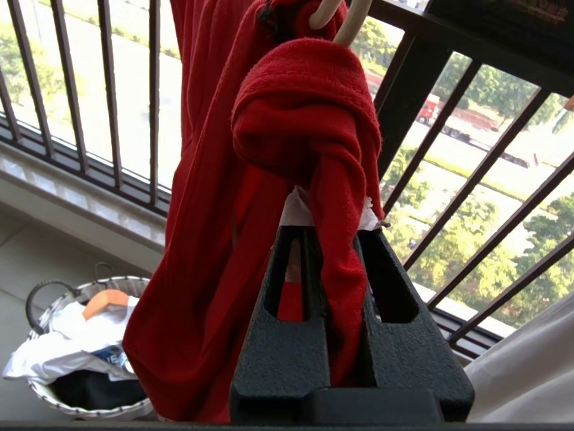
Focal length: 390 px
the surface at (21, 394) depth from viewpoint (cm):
106
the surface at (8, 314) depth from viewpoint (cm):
119
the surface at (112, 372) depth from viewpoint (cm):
86
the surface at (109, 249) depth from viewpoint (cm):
128
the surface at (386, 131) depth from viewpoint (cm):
82
